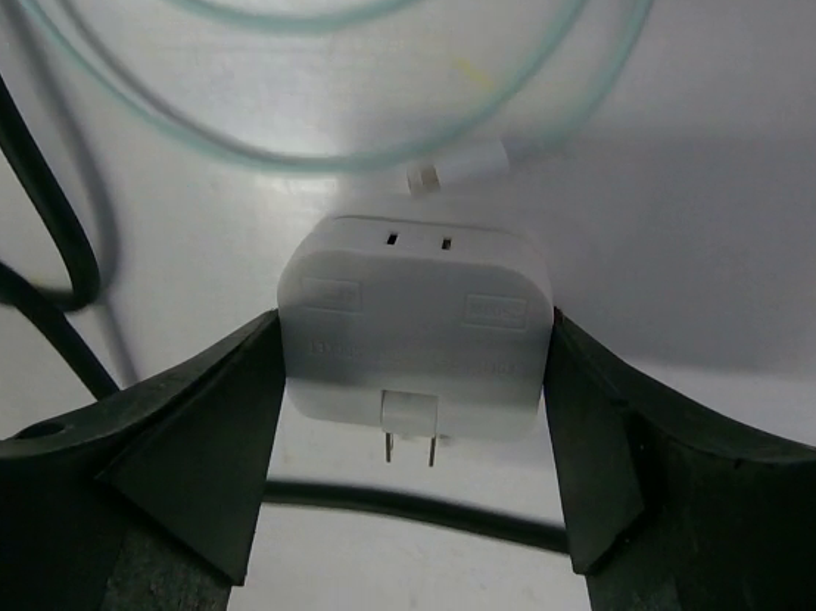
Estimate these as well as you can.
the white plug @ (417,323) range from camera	132 millimeters
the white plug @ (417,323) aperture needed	62 millimeters
